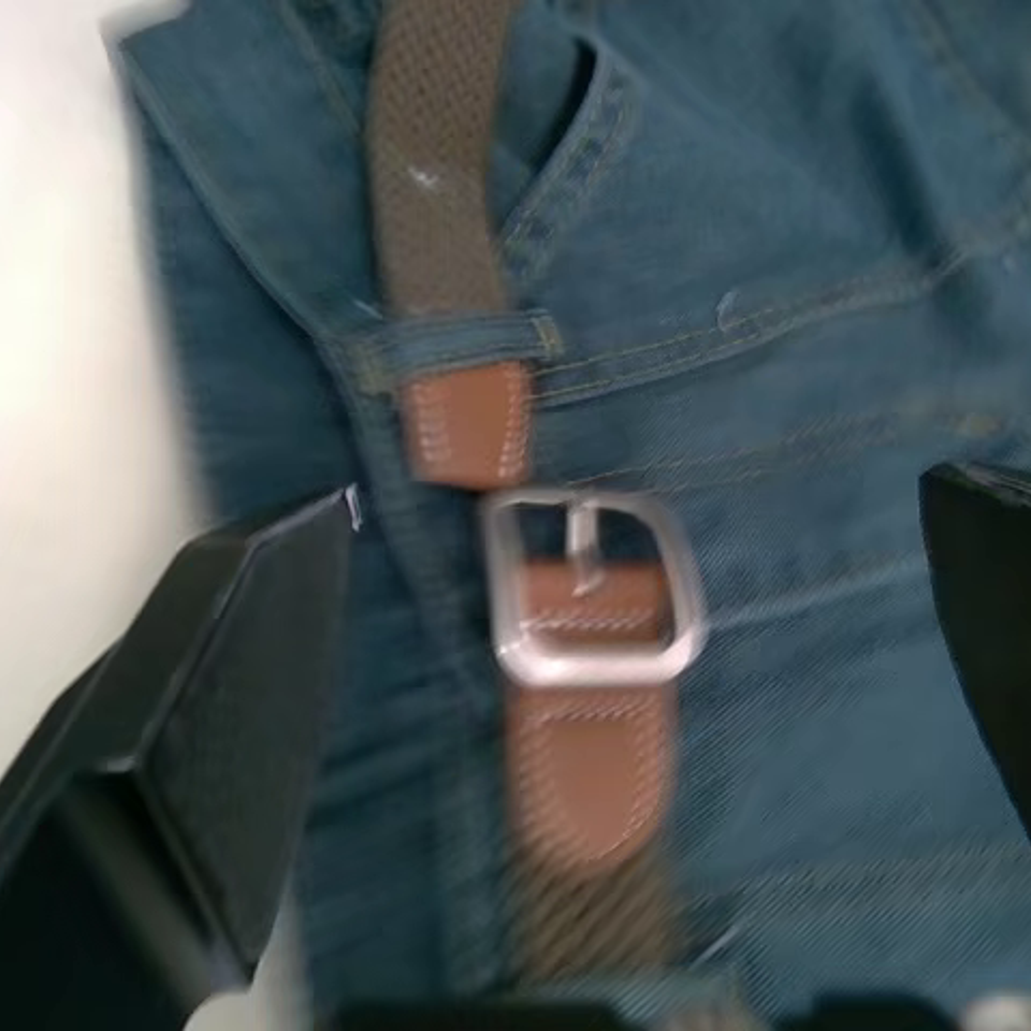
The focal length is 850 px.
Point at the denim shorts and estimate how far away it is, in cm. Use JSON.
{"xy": [825, 256], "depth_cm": 19.0}
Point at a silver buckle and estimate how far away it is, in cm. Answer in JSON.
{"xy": [585, 666], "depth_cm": 13.7}
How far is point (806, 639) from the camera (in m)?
0.16
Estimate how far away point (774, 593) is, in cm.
16.1
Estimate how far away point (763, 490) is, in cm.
17.0
